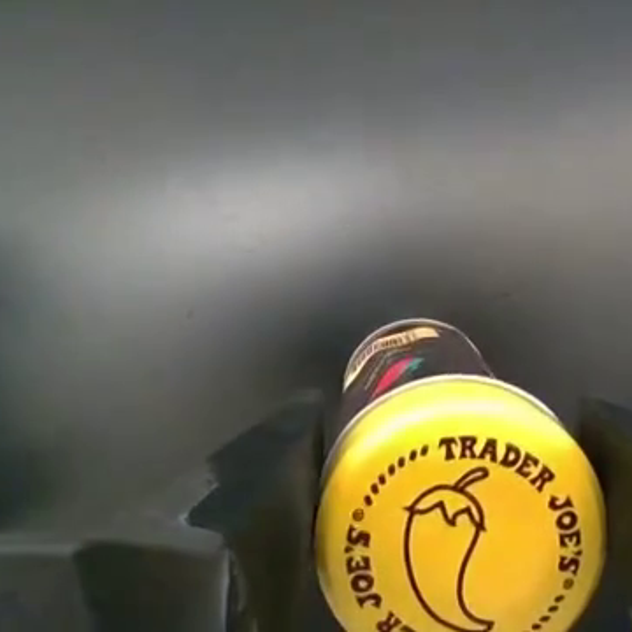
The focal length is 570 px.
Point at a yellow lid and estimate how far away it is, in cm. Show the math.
Position in the image: (459, 534)
Edges: (322, 503), (601, 503)
Size in the image = 601 - 322 = 279 px
Physical size ≈ 4.1 cm
Distance from the camera = focal length × physical size / size in the image = 570 × 4.1 / 279 = 8.4 cm
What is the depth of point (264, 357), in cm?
19.5
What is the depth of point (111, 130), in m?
0.18
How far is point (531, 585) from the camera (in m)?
0.08
